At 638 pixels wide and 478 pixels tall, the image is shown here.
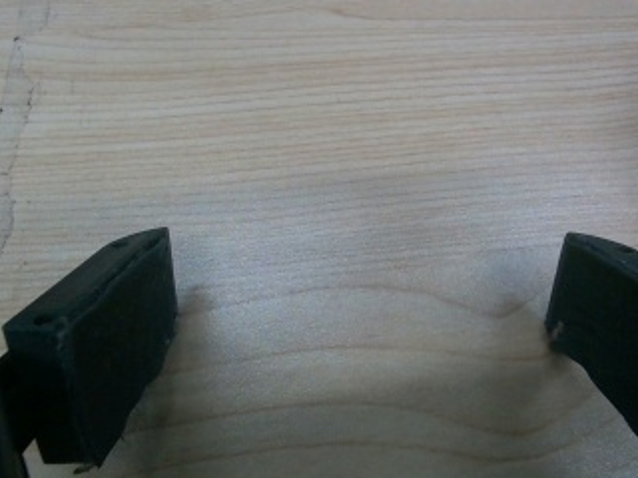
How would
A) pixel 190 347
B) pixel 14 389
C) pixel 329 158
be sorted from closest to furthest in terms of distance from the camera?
pixel 14 389 → pixel 190 347 → pixel 329 158

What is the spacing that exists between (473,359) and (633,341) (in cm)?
4.5

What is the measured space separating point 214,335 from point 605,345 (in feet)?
0.29

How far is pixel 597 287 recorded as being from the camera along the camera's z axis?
0.268 feet

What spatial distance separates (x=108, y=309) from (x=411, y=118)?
109mm

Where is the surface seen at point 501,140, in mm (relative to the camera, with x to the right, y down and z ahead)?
(59, -32, 139)

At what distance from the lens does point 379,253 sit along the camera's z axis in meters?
0.12

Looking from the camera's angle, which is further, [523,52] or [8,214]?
[523,52]

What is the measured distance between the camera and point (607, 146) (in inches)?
5.48

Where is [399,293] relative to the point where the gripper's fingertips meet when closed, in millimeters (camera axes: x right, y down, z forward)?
(12, 8, 7)

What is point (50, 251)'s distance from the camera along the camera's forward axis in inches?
4.77

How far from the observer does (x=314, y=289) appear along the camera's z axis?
12.0 centimetres

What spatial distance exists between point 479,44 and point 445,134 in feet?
0.14

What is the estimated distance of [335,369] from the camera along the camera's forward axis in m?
0.11

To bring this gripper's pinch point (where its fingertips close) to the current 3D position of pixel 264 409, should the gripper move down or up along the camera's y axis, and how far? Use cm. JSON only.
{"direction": "down", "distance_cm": 3.5}

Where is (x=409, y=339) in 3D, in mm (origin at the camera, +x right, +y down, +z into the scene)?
(24, 27, 115)

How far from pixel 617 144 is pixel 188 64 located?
0.14 m

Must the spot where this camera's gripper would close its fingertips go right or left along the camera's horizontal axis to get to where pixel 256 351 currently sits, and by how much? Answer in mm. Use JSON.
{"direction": "left", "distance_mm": 27}

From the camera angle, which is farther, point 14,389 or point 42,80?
point 42,80

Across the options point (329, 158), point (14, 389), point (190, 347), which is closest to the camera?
point (14, 389)

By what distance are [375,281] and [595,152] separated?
0.09 meters

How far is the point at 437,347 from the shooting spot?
0.12m

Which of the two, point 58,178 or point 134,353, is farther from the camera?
point 58,178

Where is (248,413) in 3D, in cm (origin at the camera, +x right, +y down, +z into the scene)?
(-1.8, 4.4, 10.8)

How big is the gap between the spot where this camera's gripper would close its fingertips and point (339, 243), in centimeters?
1.4

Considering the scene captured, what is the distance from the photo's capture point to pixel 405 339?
11.5cm

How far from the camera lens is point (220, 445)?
105mm
